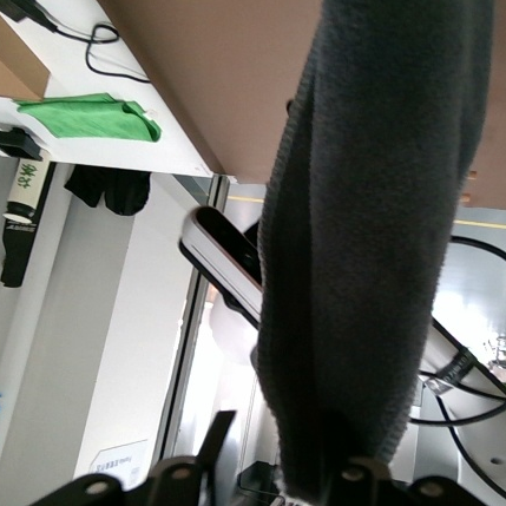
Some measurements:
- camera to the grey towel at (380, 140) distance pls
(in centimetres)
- about 13.9 cm
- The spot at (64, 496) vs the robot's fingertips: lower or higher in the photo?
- lower
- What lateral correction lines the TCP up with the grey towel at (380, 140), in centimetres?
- 3.2 cm to the right
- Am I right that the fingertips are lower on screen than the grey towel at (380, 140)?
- yes
